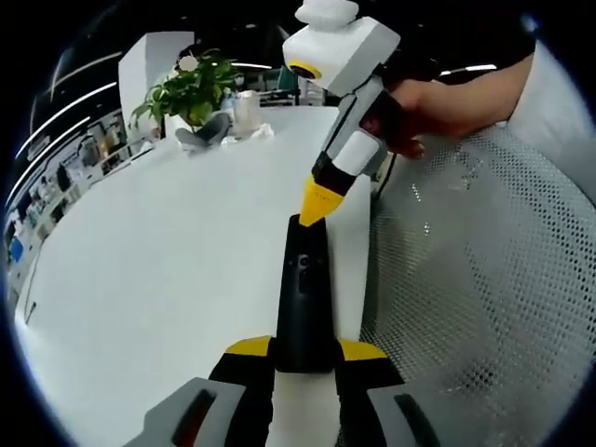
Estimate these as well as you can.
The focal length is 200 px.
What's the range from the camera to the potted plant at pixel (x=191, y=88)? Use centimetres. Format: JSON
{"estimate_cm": 36.4}
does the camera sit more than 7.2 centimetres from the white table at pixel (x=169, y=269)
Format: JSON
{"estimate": true}
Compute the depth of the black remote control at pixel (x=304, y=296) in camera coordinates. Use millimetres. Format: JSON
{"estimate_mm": 131}
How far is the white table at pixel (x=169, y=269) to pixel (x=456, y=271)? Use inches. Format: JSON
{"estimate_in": 10.2}
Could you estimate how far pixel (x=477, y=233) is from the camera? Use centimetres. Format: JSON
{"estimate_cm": 10.5}
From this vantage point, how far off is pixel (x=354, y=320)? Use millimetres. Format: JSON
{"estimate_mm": 135}
